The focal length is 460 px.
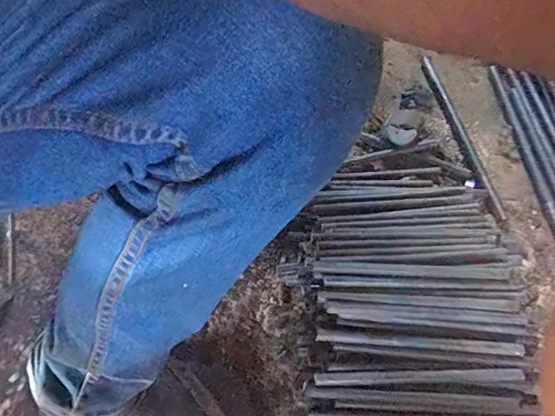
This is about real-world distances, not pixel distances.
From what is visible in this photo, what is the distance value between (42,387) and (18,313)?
208 mm

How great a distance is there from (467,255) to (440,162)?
0.714 ft

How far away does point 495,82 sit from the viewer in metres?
0.747

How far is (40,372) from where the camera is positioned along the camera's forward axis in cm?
40.4

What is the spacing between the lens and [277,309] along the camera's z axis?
57.4 centimetres

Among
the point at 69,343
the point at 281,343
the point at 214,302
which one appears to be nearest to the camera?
the point at 214,302

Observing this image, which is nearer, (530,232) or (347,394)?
(347,394)

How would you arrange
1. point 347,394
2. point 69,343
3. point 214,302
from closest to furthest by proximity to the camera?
point 214,302 < point 69,343 < point 347,394

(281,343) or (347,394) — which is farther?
(281,343)

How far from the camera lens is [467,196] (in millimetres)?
610

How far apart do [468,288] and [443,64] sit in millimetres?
464

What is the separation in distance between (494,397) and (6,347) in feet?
1.793

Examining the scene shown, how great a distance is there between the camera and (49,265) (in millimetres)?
605

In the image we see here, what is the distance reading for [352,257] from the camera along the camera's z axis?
491 millimetres

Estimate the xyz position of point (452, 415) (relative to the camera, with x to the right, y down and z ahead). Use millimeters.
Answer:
(172, 204, 451)

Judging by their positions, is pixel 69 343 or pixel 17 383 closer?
pixel 69 343

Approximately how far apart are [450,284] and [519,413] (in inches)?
5.57

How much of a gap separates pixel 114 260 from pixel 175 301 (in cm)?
5.4

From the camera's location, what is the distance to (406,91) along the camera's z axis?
759mm

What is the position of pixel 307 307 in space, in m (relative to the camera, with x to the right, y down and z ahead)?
(0.038, 0.124, 0.573)

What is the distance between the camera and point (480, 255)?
0.500 m

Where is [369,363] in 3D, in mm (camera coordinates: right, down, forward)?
(92, 155, 459)

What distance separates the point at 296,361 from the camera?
21.24 inches
